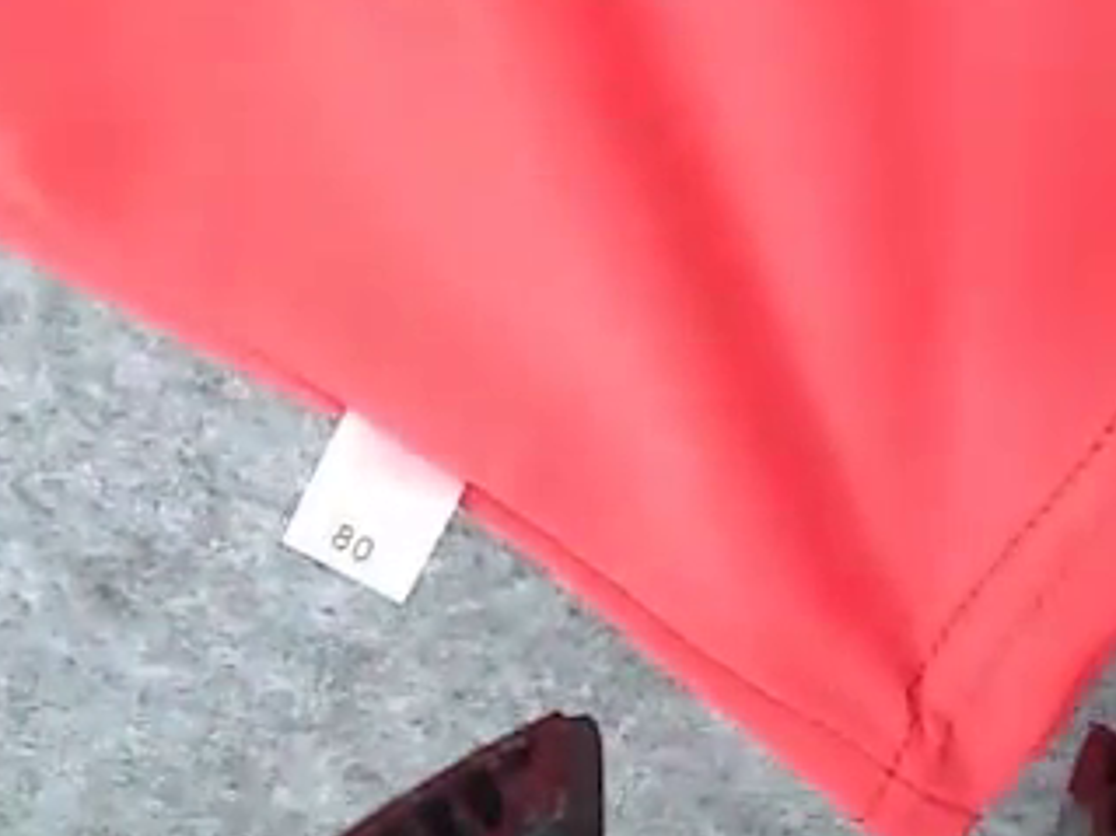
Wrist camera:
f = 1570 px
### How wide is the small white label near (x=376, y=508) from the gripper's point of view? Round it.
Roughly 2 cm.

